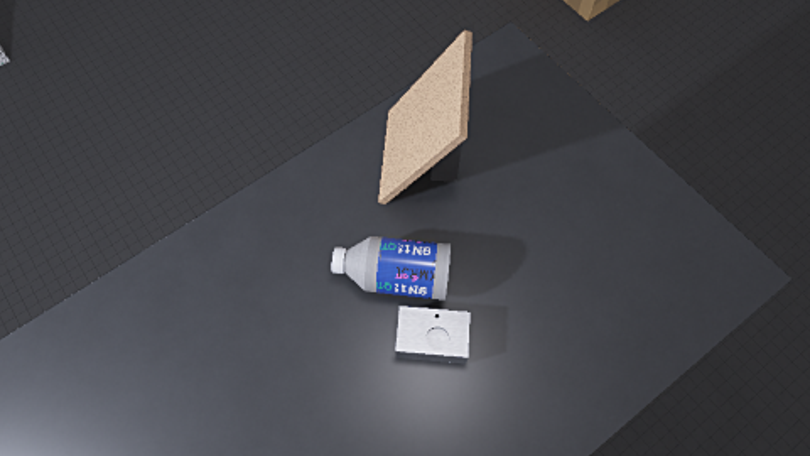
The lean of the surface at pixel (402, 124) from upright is 29°.
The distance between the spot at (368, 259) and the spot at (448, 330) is 11.7 cm.
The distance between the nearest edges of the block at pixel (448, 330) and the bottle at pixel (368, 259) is 1.3 cm.
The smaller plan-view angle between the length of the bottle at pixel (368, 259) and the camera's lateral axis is 7°.
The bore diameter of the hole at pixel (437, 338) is 2.6 cm.
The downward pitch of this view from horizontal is 65°.
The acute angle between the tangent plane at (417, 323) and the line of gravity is 89°.
